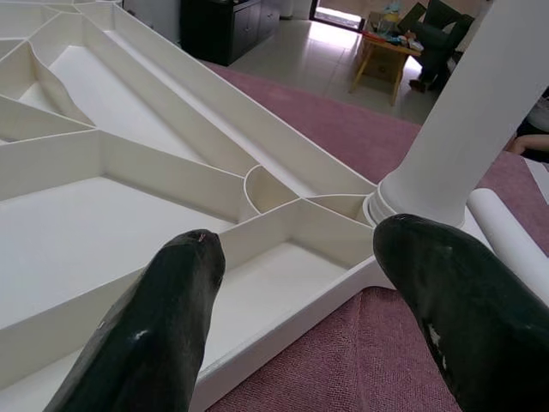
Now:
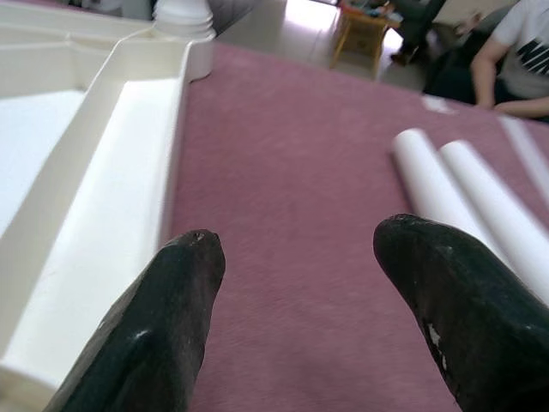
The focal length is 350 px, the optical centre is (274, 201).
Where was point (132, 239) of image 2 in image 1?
hidden
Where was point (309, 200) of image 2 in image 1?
hidden
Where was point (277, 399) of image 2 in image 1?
out of view
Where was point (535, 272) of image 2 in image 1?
out of view
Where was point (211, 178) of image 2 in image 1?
hidden
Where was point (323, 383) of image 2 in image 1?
out of view
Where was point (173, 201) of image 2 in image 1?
hidden
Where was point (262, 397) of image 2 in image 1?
out of view
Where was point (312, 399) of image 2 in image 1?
out of view
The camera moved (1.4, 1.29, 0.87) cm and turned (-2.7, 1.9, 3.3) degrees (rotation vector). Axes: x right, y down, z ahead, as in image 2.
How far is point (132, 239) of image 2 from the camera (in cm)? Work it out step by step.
Match in image 1: hidden, so can't triangulate
Estimated depth ≈ 19.8 cm
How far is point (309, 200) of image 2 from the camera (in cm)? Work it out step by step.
Match in image 1: hidden, so can't triangulate
Estimated depth ≈ 25.9 cm
